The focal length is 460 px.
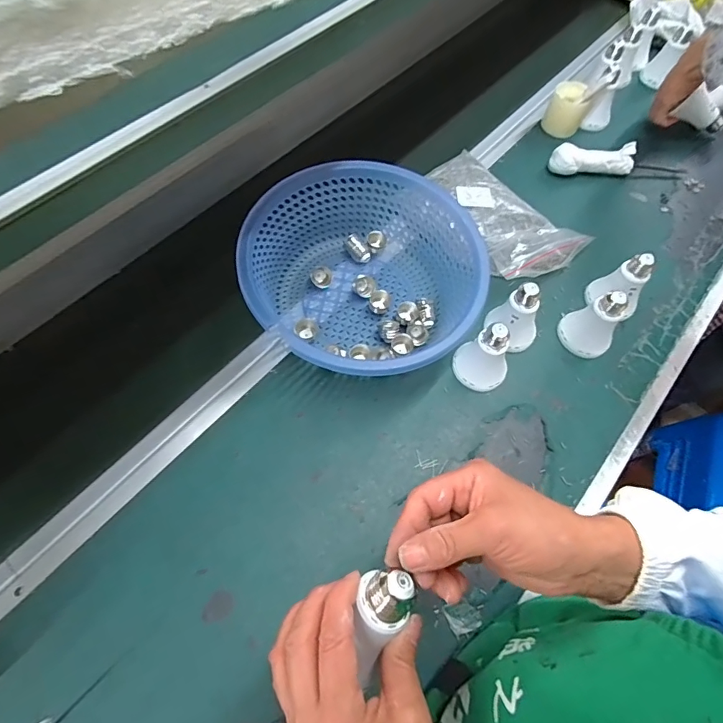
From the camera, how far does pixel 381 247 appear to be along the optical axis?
629 millimetres

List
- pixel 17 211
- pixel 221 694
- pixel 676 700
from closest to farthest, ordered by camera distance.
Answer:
pixel 676 700, pixel 221 694, pixel 17 211

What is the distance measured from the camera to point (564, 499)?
1.637 feet

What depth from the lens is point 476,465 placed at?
27.6 centimetres

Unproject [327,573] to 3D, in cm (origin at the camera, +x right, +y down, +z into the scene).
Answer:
(-3.3, 20.7, 44.5)

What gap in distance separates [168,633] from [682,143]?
1013 mm

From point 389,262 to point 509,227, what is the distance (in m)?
0.180

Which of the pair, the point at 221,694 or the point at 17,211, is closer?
the point at 221,694

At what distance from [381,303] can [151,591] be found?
0.405 meters

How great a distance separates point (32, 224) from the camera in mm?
747

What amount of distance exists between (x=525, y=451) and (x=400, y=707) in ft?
1.120

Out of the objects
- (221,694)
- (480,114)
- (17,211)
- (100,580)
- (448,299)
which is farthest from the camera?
(480,114)

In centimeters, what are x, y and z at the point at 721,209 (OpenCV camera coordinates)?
(55.2, -23.3, 69.9)

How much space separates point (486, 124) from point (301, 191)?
50.4 centimetres

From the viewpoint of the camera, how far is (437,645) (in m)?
0.424

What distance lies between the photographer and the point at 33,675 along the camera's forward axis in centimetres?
41.2

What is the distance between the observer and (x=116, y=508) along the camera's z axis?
47.5 cm

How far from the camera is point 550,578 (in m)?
0.248

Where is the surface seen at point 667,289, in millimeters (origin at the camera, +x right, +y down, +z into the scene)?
(421, -100, 628)

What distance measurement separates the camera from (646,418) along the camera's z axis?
21.36 inches

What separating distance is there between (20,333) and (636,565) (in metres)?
0.682

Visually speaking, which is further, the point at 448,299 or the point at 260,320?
the point at 448,299

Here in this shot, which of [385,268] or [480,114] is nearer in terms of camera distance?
[385,268]
